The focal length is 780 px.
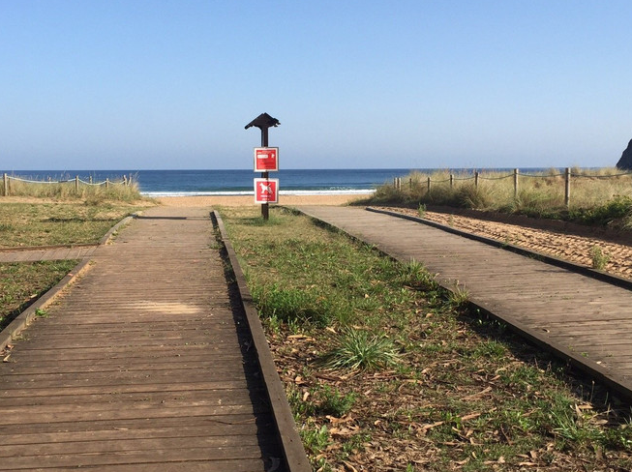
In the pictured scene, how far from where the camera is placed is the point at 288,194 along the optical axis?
178ft

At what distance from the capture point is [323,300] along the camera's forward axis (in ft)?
27.9

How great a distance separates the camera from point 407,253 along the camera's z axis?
13.4m

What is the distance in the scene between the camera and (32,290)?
10060 mm

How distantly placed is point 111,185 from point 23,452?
31487mm

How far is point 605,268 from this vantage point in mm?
12038

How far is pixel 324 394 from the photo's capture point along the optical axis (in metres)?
5.92

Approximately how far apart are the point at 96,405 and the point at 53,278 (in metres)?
6.10

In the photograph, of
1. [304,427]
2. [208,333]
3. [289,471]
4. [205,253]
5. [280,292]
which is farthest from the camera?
[205,253]

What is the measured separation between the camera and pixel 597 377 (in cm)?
603

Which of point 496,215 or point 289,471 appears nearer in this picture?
point 289,471

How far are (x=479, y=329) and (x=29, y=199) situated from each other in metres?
27.1

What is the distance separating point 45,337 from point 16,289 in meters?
3.23

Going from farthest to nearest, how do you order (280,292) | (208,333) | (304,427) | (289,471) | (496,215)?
(496,215), (280,292), (208,333), (304,427), (289,471)

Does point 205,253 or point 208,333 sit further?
point 205,253

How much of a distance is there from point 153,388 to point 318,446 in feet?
5.00

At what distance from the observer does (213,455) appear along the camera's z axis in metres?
4.49

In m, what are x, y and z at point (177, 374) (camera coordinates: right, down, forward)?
(-1.09, 1.09, 6.09)

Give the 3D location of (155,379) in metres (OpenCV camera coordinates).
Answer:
(-1.24, 1.11, 5.97)

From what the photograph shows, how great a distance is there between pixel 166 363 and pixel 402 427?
84.4 inches

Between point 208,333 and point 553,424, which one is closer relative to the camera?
point 553,424

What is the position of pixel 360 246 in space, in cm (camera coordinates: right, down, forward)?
(83, 19, 1471)

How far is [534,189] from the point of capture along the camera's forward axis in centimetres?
2468
